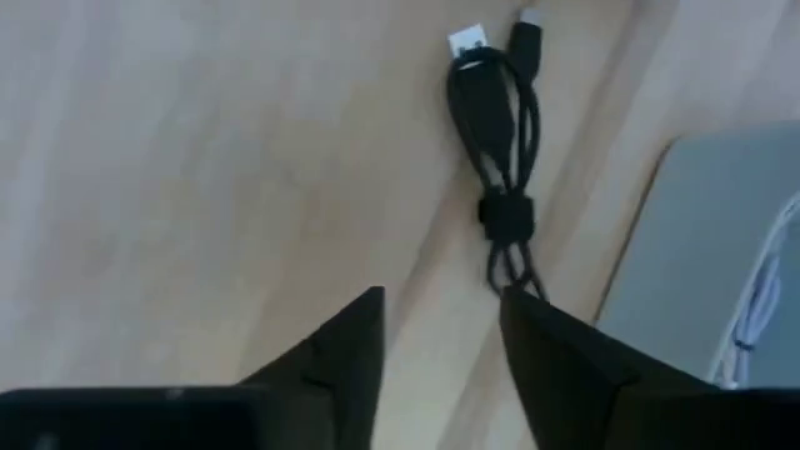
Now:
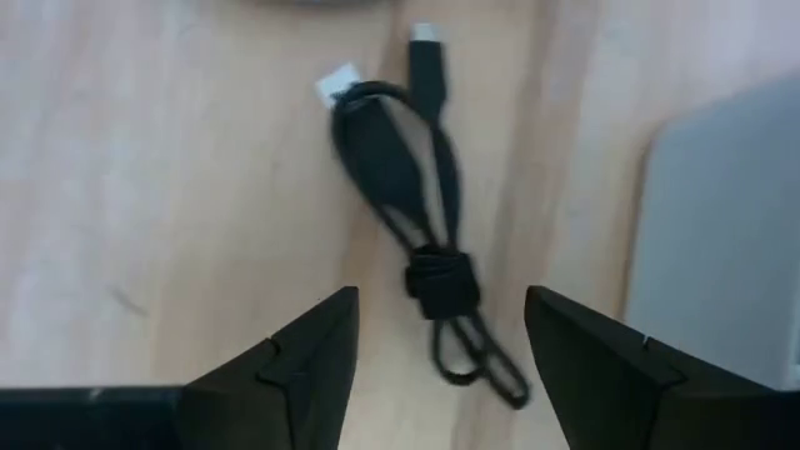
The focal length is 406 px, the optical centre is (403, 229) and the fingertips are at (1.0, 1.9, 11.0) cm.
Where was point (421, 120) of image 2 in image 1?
[516, 89]
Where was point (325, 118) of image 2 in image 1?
[451, 65]
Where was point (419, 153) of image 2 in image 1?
[511, 112]
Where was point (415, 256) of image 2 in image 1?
[490, 192]
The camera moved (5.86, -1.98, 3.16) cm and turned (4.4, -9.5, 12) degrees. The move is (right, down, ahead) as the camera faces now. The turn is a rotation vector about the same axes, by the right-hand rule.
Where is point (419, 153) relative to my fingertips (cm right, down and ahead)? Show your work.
In image 1: (511, 112)
Lens distortion: small
Corrected for the turn = (511, 112) rotated by (-4.4, 9.5, -12) degrees = (558, 112)
Parallax in x = 558 - 419 = 139 px
Pixels from centre = 558 - 403 = 155 px
Depth = (focal length × move right - pixels from centre × move ahead) / parallax = (406 × 5.86 - 155 × 3.16) / 139 = (2379.16 - 489.8) / 139 = 1889.36 / 139 = 13.6 cm
Right of the camera = (x - centre x) × depth / focal length = (419 - 403) × 13.6 / 406 = 0.5 cm
Down from the camera = (y - centre y) × depth / focal length = (153 - 229) × 13.6 / 406 = -2.5 cm
Offset = (right, down, depth) - fingertips = (0.5, -2.5, 13.6) - (1.0, 1.9, 11.0) = (-0.5, -4.4, 2.6) cm
If I closed now, would that point be between the fingertips? no
